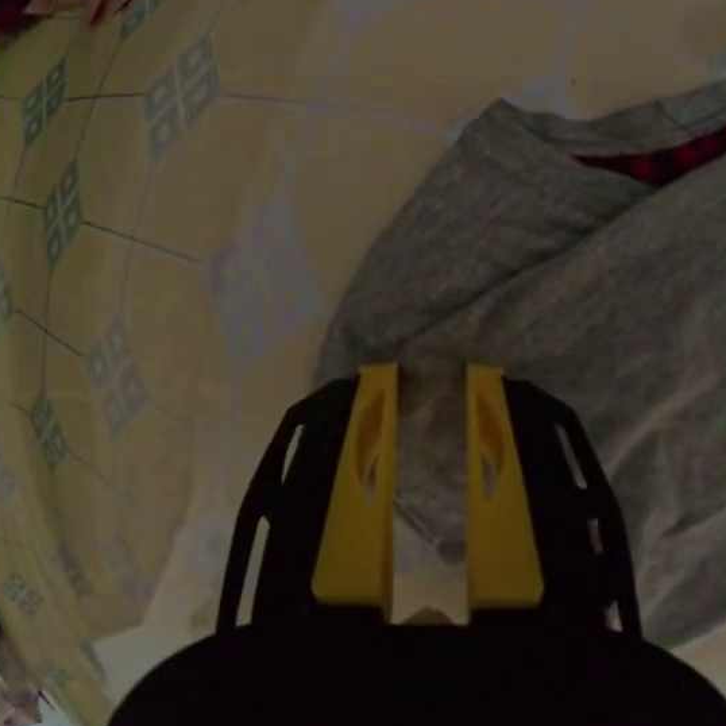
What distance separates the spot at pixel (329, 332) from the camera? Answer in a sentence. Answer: From where the picture was taken, the spot at pixel (329, 332) is about 17.4 cm away.
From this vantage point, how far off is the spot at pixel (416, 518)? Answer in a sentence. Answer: The range from the camera to the spot at pixel (416, 518) is 17.3 cm.
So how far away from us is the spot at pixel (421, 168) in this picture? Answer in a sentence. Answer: The spot at pixel (421, 168) sits 14.9 cm from the camera.
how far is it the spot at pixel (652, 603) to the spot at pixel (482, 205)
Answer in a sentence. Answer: The straight-line distance between the spot at pixel (652, 603) and the spot at pixel (482, 205) is 22.6 cm.
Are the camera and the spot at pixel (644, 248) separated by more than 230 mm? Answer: nope
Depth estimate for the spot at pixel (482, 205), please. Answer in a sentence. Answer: The spot at pixel (482, 205) lies at roughly 14.0 cm from the camera.
